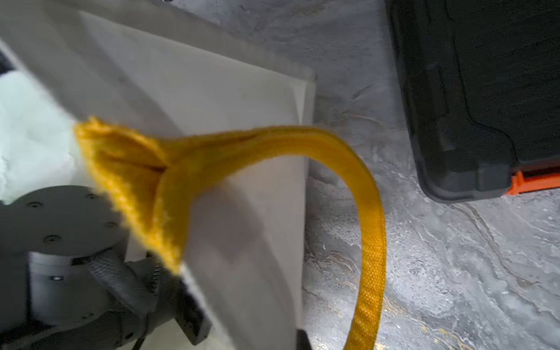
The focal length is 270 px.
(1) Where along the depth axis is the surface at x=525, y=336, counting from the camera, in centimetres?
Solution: approx. 20.7 centimetres
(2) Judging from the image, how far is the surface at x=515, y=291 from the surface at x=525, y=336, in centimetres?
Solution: approx. 3.5 centimetres
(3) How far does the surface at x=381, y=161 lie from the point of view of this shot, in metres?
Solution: approx. 0.284 metres
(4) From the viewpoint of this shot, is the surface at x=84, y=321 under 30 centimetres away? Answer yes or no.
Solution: yes
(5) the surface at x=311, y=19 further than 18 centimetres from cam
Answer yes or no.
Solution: yes
